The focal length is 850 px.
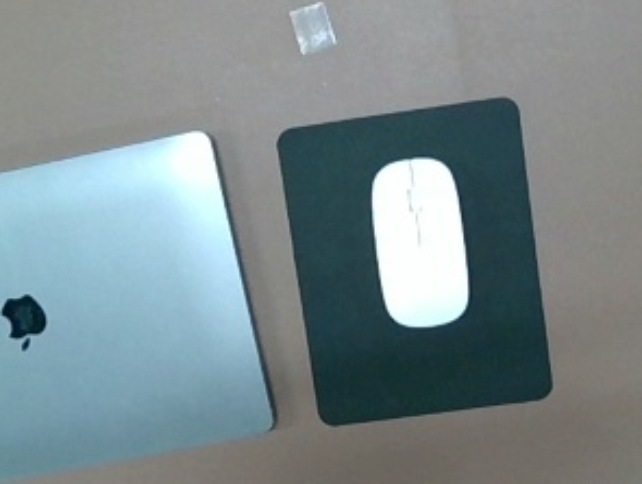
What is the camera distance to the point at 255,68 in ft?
1.86

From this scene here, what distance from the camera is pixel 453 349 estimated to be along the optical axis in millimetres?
573

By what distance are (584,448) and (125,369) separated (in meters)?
0.32

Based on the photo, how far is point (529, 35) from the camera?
21.56 inches

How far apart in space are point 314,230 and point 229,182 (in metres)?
0.07

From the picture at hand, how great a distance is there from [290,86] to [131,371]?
0.22 meters

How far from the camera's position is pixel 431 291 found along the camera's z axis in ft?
1.87

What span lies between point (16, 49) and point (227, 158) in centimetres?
16.1

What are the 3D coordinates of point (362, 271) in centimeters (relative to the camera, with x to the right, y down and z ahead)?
(2.9, 2.0, 57.4)

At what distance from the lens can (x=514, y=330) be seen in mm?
568

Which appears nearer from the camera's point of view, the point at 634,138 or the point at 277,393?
the point at 634,138

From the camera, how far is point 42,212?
1.914ft

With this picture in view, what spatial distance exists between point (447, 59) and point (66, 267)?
0.29m

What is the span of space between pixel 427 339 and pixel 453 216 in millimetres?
85

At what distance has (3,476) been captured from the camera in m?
0.61

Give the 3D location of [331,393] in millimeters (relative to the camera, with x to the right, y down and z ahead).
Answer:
(8, 105, 585)

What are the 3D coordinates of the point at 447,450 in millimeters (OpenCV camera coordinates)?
(88, 145, 582)

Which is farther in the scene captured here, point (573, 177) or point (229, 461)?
point (229, 461)

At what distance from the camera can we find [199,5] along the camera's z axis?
0.57 meters

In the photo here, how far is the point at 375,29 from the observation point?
0.56 m
